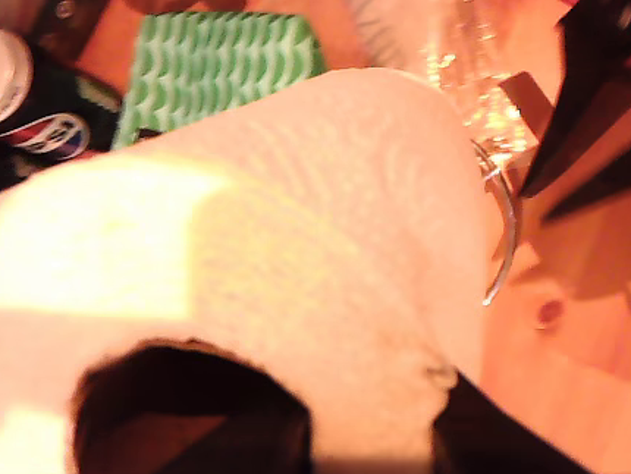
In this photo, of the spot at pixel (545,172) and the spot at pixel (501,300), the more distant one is the spot at pixel (501,300).
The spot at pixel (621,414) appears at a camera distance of 0.374 meters.
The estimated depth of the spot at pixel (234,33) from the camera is 0.419 meters.
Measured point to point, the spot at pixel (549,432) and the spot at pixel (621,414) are 0.041 meters apart.
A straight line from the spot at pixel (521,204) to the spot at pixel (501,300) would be 0.059 meters long.
